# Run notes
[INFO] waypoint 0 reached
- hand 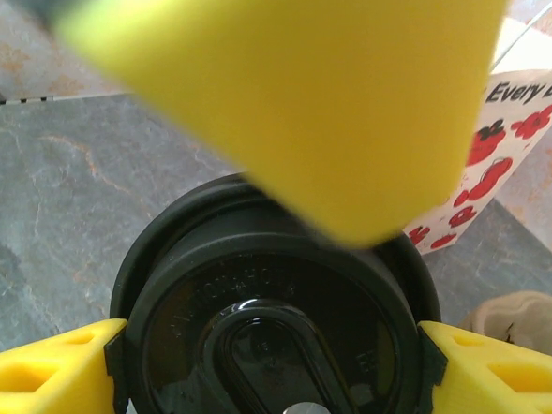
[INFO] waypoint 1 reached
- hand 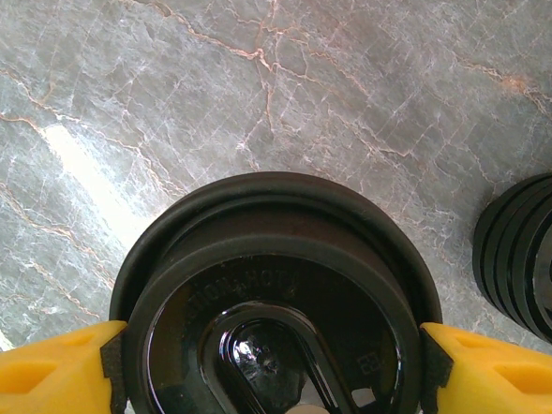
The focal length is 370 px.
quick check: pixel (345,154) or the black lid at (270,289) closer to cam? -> black lid at (270,289)
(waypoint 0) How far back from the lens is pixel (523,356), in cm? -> 7.2
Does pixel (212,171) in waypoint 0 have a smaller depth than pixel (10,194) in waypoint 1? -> no
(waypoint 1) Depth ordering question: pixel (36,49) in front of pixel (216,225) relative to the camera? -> no
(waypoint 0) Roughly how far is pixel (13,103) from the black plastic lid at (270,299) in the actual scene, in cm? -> 69.1
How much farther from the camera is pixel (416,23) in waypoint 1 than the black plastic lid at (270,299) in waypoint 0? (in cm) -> 12.4
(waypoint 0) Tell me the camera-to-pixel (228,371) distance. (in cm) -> 8.8
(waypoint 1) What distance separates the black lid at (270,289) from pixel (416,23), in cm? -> 19.5
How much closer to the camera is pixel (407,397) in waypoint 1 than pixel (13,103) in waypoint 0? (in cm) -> 50.6
